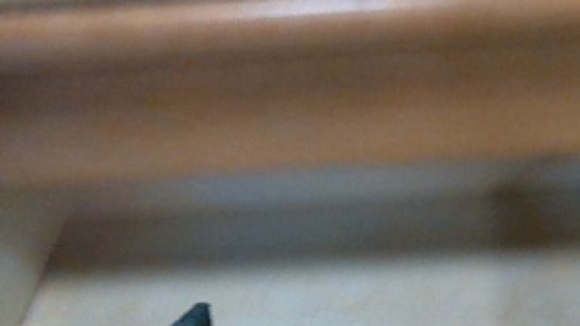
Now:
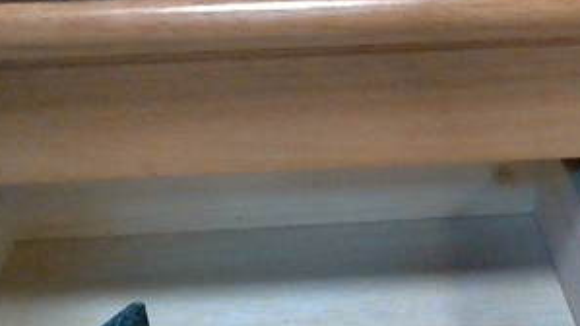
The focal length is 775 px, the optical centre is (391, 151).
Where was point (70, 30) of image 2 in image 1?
[99, 38]
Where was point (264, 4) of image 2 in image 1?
[296, 6]
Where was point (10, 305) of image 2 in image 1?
[62, 289]
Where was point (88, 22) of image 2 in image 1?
[116, 30]
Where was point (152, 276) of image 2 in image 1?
[199, 257]
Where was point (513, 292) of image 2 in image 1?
[560, 273]
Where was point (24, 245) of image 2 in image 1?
[74, 223]
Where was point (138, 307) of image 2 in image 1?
on the gripper
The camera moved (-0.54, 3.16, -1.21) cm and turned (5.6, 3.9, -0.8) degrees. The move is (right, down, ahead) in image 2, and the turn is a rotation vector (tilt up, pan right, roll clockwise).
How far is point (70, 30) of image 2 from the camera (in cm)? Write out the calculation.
Same point in image 1: (99, 38)
Lens distortion: small
Corrected for the turn = (99, 38) rotated by (-5.6, -3.9, 0.8) degrees = (41, 108)
Shift in y = 108 - 30 = 78 px
Pixels from centre = 108 - 151 = -43 px
Depth = (focal length * move down - pixels from centre * move ahead) / shift = (775 * 3.16 - (-43) * (-1.21)) / 78 = (2449 - 52.03) / 78 = 2396.97 / 78 = 30.7 cm
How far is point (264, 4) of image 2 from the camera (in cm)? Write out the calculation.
Same point in image 1: (296, 6)
Lens distortion: small
Corrected for the turn = (296, 6) rotated by (-5.6, -3.9, 0.8) degrees = (245, 80)
Shift in y = 80 - 4 = 76 px
Pixels from centre = 80 - 151 = -71 px
Depth = (focal length * move down - pixels from centre * move ahead) / shift = (775 * 3.16 - (-71) * (-1.21)) / 76 = (2449 - 85.91) / 76 = 2363.09 / 76 = 31.1 cm
